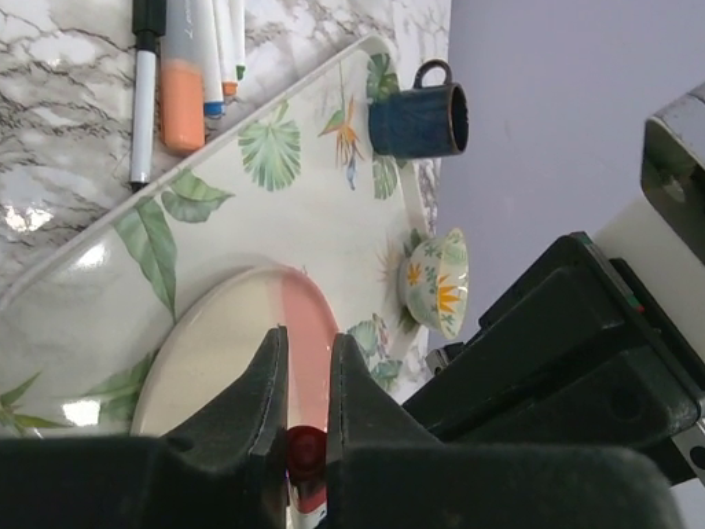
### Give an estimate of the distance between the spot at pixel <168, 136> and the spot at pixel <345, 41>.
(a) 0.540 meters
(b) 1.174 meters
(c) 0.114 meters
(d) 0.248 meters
d

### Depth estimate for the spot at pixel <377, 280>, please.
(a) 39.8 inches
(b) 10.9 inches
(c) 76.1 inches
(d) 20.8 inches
d

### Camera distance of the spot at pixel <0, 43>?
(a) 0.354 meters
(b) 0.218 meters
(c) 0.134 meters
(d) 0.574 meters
b

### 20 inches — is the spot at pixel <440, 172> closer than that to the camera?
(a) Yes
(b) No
b

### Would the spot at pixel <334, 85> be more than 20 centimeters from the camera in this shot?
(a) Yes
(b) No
a

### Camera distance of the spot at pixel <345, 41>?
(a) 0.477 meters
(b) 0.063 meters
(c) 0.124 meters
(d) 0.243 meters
a

